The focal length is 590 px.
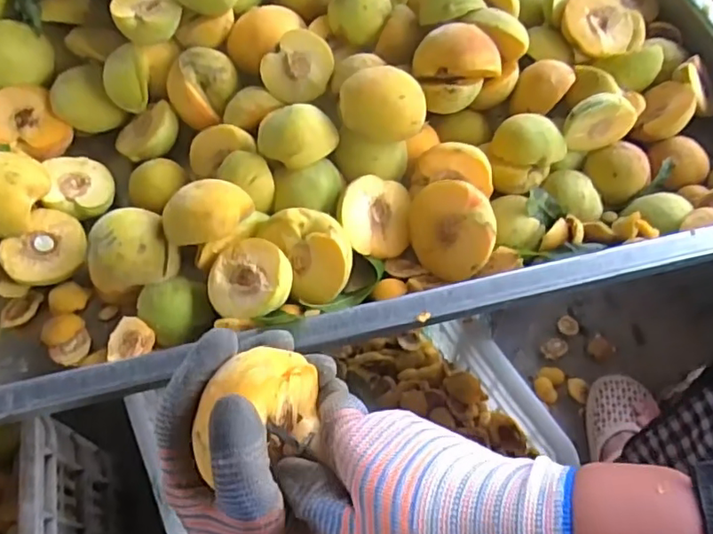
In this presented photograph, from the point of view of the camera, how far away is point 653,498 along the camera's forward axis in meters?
0.211

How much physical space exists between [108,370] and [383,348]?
37.9 centimetres

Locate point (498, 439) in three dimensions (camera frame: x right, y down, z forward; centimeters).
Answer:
(14.4, 17.6, 59.2)

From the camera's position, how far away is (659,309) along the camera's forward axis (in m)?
0.901

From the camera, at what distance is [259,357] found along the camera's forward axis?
0.293 metres

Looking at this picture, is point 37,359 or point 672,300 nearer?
point 37,359

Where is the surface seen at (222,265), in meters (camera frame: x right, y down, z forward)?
(-0.102, -0.001, 0.447)

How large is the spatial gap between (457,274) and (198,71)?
292mm

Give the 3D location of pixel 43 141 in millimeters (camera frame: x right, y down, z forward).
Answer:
(-288, -116, 545)

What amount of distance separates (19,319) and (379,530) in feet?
1.234

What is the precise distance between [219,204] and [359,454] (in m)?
0.229

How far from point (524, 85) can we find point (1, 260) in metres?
0.463

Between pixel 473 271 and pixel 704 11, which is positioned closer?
pixel 473 271

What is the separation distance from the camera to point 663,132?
0.512 meters

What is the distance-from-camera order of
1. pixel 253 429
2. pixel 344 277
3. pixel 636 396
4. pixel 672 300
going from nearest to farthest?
pixel 253 429 → pixel 344 277 → pixel 636 396 → pixel 672 300

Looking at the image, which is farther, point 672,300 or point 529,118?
point 672,300

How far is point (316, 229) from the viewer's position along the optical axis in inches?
17.30

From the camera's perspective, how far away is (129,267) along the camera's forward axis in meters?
0.434

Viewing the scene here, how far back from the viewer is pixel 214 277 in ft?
1.462

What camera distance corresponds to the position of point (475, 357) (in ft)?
1.996

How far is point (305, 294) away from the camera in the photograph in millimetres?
447

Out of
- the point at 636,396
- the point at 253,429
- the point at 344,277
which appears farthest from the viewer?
the point at 636,396

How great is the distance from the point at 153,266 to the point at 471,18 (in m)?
0.336
